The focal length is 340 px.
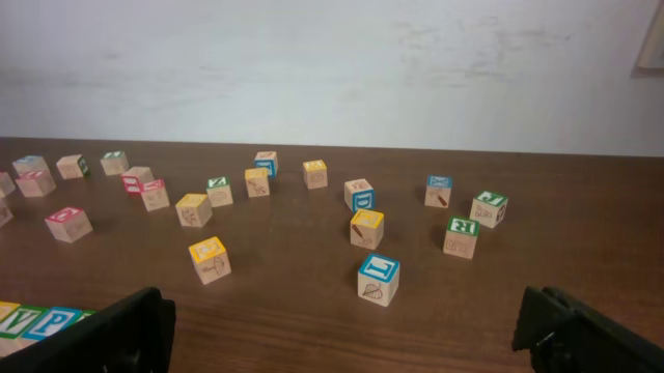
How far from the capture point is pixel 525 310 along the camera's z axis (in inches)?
3.36

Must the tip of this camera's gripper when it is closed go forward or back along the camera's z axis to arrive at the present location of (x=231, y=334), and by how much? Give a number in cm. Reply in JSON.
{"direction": "forward", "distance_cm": 20.0}

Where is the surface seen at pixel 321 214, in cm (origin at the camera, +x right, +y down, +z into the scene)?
(-1.1, 4.0, 45.4)

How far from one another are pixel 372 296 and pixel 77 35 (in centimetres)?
71.9

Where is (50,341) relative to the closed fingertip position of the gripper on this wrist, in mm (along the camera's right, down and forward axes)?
(-50, -6, -34)

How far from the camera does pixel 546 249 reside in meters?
0.377

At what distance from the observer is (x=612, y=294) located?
12.50 inches

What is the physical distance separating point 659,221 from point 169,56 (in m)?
0.787

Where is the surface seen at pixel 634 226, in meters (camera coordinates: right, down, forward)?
(0.373, 0.050, 0.407)

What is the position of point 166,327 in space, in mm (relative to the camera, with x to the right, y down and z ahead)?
(-41, 36, 84)

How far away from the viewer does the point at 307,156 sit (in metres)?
0.617

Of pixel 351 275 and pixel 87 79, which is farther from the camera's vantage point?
pixel 87 79

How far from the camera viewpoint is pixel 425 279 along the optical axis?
1.127 ft

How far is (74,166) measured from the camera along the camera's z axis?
1.866 feet

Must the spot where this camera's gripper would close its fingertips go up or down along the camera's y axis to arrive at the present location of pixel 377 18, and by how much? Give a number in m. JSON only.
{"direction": "up", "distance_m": 0.301}

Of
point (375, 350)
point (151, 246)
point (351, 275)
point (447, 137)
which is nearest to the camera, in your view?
point (375, 350)

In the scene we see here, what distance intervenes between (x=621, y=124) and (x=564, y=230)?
0.958ft

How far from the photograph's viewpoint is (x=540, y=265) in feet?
1.162

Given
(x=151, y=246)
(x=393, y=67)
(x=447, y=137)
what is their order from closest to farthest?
(x=151, y=246) → (x=393, y=67) → (x=447, y=137)

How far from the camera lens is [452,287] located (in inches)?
13.08

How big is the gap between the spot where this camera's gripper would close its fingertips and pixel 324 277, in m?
0.264

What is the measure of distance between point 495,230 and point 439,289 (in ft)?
0.433

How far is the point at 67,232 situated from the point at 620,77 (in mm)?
815

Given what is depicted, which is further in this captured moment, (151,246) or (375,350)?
(151,246)

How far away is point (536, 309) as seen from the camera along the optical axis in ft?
0.263

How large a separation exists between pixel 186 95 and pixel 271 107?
6.78 inches

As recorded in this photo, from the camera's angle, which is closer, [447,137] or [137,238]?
[137,238]
